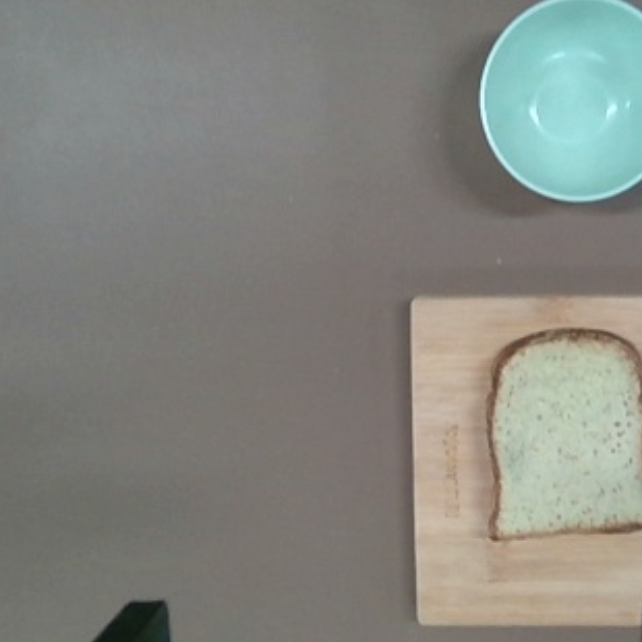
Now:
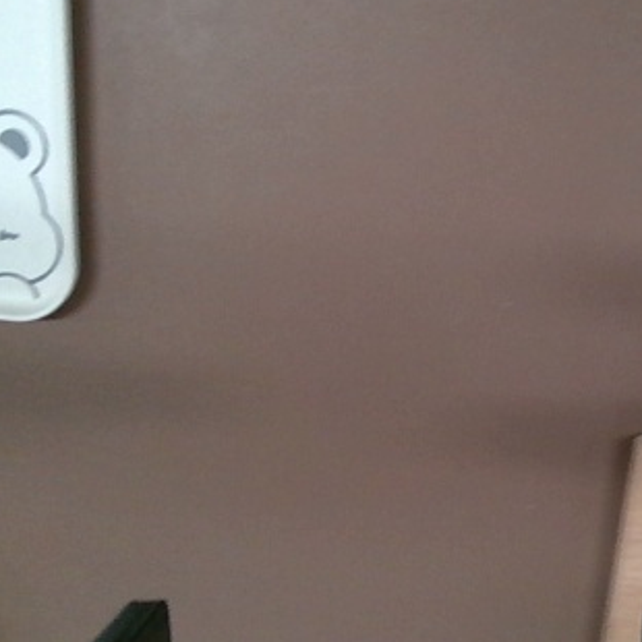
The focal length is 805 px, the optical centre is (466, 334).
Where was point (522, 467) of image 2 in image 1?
[324, 336]
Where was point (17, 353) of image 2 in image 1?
out of view
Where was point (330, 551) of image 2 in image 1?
[176, 429]
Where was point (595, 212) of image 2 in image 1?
[350, 116]
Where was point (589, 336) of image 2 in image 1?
[360, 218]
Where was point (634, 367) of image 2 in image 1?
[401, 240]
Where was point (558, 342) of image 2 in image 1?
[336, 226]
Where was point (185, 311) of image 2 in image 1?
[36, 234]
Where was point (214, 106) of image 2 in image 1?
[42, 64]
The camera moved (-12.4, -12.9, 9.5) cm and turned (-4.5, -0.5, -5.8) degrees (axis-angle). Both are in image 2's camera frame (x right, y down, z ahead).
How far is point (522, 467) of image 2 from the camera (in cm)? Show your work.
Match in image 1: (324, 336)
Lens distortion: small
Corrected for the turn = (324, 336) rotated by (4.5, 0.5, 5.8) degrees = (334, 259)
Shift in y = 259 - 467 = -208 px
Pixels from centre = 259 - 334 = -75 px
Depth = (focal length * move down - pixels from centre * move ahead) / shift = (805 * (-12.9) - (-75) * 9.5) / (-208) = (-10384.5 - (-712.5)) / (-208) = -9672 / (-208) = 46.5 cm
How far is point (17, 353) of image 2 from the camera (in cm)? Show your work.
Match in image 1: out of view, so can't triangulate
Estimated depth ≈ 46.3 cm
